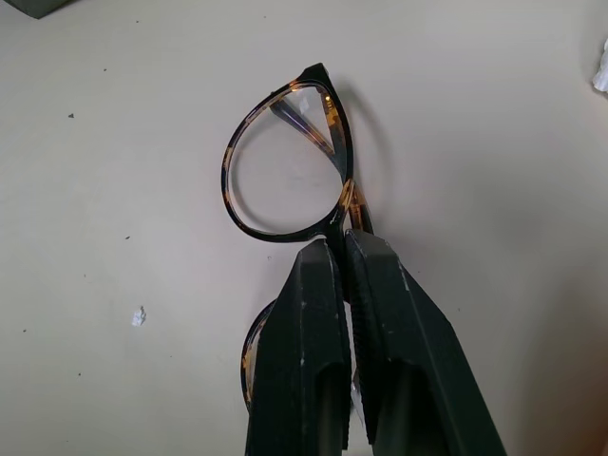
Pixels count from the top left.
[request] If I'm looking through this camera, how far away is the point at (277, 126)?
[reply] About 133mm
[request] If I'm looking through this camera, how far away is the point at (291, 83)?
[reply] About 132mm
[request] If I'm looking through this camera, how far away is the point at (199, 296)?
[reply] About 119mm
